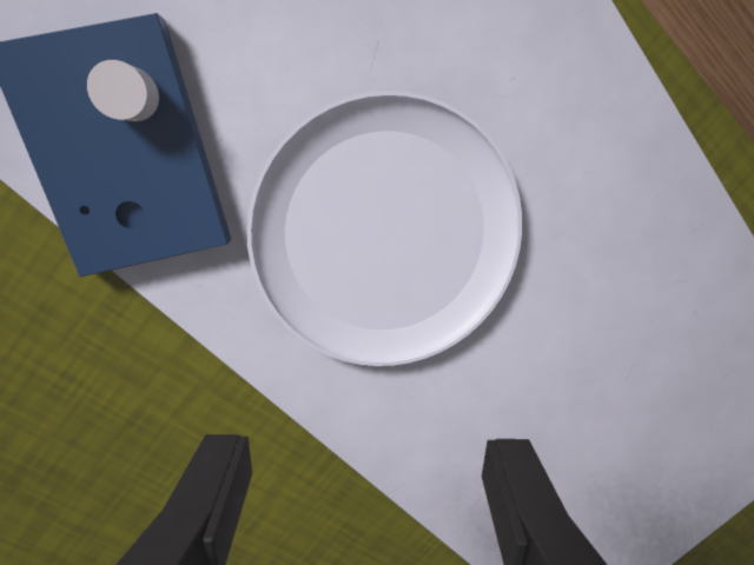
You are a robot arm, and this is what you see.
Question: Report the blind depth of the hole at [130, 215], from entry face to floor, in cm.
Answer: 0.5

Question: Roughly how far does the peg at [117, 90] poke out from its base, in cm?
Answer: 1.7

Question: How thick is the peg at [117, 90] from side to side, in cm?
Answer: 2.3

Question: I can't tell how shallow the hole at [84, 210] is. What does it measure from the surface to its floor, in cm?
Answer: 0.3

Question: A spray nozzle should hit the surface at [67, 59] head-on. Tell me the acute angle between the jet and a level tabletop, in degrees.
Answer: 90

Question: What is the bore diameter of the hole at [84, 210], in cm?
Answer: 0.4

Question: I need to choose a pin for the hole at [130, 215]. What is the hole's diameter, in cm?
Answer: 1.3

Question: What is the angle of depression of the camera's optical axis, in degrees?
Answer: 72

